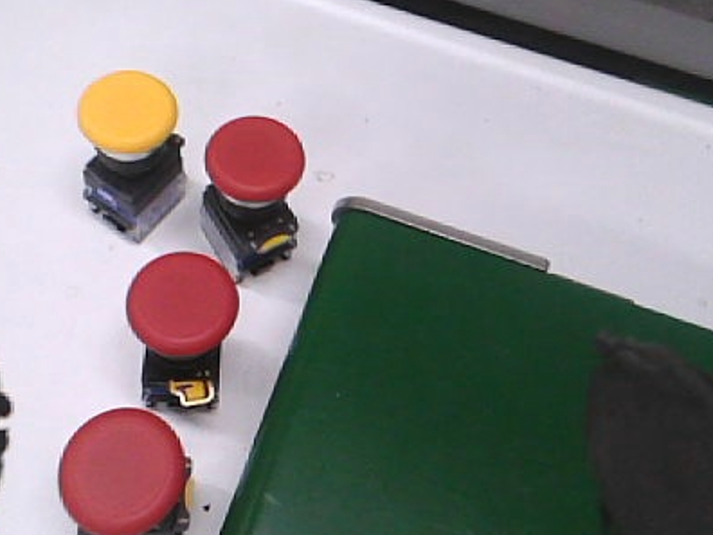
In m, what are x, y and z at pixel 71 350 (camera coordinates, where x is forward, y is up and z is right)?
(0.357, -0.034, -0.116)

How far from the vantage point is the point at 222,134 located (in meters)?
0.327

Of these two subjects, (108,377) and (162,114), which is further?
(108,377)

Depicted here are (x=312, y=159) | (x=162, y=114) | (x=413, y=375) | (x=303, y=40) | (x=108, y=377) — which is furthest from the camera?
(x=303, y=40)

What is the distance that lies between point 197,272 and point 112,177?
7.7 cm

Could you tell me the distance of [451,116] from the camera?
43.8 centimetres

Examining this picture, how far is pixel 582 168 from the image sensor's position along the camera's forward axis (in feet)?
1.430

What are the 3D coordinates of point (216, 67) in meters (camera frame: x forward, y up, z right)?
(0.430, 0.099, -0.069)

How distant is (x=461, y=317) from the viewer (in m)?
0.316

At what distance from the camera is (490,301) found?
1.051ft

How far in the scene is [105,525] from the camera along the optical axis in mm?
261

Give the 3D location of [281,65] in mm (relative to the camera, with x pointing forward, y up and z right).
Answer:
(437, 101, -37)

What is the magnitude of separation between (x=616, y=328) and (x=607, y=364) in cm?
22.2

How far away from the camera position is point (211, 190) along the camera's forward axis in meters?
0.357

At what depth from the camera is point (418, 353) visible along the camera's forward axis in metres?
0.308

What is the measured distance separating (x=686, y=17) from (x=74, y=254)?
30.3cm

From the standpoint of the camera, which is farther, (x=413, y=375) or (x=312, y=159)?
(x=312, y=159)

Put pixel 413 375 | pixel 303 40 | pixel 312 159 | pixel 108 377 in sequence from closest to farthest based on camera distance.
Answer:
pixel 413 375 < pixel 108 377 < pixel 312 159 < pixel 303 40

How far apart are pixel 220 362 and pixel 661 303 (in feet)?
0.649

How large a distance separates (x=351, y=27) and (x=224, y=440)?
22.4 cm

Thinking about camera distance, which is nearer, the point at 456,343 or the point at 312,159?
the point at 456,343

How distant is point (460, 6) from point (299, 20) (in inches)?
3.37

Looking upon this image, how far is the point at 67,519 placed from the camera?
0.330 meters
